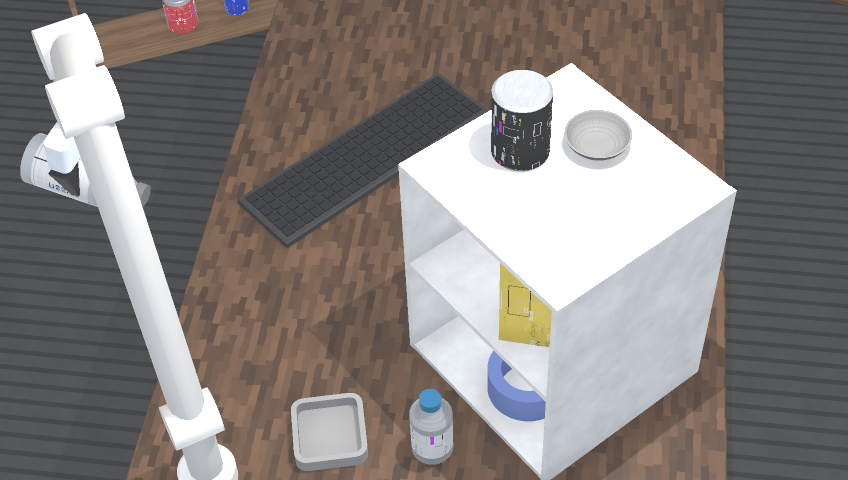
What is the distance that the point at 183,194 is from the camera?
10.007 ft

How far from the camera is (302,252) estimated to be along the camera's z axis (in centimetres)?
212.3

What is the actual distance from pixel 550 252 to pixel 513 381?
0.386 meters

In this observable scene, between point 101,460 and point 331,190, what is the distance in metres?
0.809

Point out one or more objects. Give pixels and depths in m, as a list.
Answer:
- keyboard [358,160]: 2.224 m
- bowl [598,134]: 1.725 m

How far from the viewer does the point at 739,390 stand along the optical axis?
8.745ft

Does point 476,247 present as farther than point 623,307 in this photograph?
Yes

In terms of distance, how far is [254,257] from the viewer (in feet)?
6.953

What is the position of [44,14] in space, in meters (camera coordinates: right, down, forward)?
(-0.970, -0.576, 3.470)

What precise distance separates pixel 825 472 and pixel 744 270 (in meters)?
0.494

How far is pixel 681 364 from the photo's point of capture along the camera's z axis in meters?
1.897

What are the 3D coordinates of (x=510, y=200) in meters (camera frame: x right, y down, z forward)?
(0.106, -0.048, 1.662)

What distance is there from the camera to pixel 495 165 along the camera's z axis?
66.96 inches

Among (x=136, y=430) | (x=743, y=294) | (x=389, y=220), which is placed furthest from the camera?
(x=743, y=294)

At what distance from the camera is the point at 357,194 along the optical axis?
2.179m

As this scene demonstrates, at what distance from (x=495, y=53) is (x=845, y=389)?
3.182 ft

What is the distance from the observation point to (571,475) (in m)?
1.851

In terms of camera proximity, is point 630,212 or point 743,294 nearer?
point 630,212
